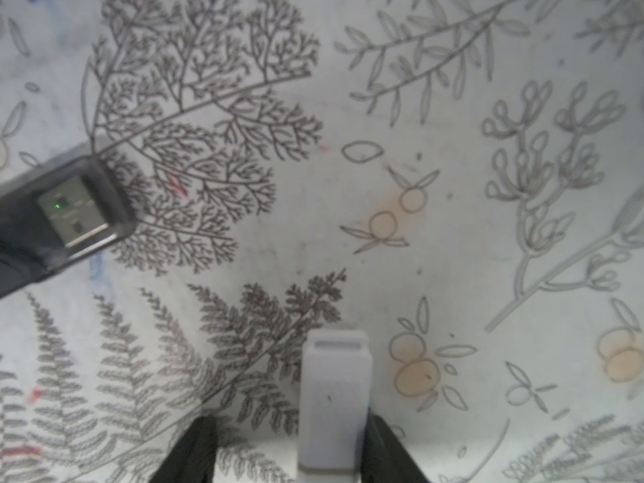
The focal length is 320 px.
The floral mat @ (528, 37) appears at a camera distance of 3.0in.
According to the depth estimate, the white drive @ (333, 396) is 3.3in from the camera.
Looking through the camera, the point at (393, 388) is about 3.7in away.
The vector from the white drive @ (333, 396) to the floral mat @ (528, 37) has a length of 3.5in.
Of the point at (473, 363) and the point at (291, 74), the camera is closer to the point at (291, 74).
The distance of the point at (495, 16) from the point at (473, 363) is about 3.1in.
